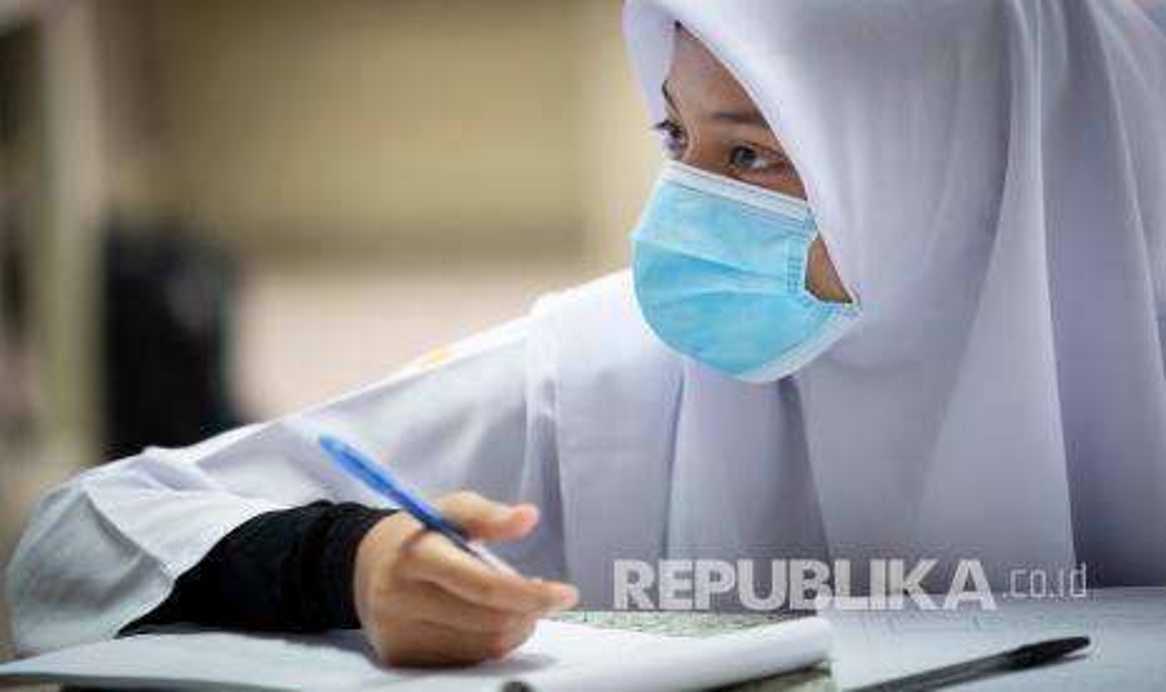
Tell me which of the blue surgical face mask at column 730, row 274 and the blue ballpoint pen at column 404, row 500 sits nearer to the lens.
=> The blue ballpoint pen is closer.
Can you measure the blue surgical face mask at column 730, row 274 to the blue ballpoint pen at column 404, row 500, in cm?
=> They're about 35.2 centimeters apart.
